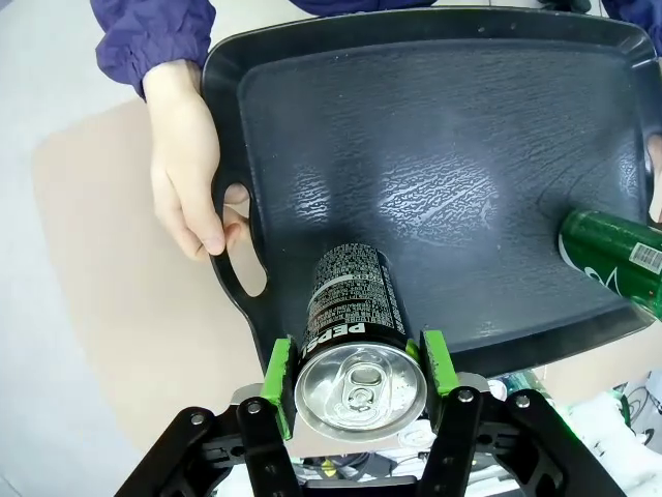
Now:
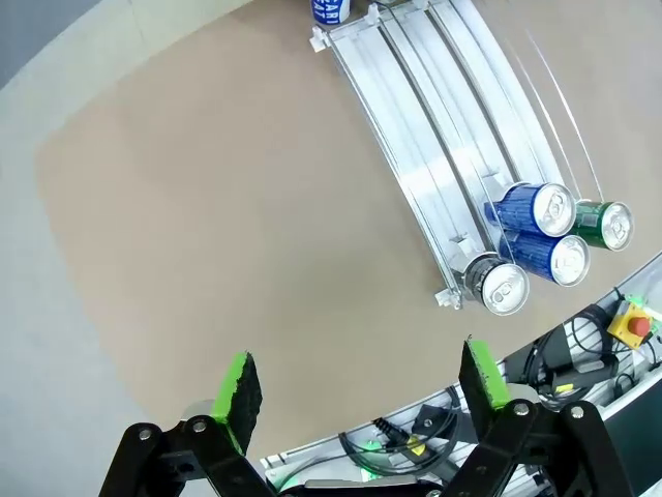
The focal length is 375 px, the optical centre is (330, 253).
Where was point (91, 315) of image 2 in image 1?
[72, 316]
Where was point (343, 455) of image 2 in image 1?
hidden
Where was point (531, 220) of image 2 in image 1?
hidden
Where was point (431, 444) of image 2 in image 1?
[342, 469]
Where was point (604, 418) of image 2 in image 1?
[496, 492]
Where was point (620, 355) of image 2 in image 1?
hidden
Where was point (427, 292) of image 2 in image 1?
hidden
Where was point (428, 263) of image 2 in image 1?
hidden
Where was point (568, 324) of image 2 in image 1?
hidden
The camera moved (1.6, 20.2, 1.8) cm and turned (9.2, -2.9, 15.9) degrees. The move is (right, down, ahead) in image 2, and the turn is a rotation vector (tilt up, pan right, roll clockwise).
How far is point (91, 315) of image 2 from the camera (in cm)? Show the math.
Same point in image 1: (72, 316)
Lens distortion: too large to triangulate
Depth ≈ 48.6 cm
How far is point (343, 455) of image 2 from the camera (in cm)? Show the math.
Same point in image 1: hidden, so can't triangulate
Depth ≈ 64.8 cm
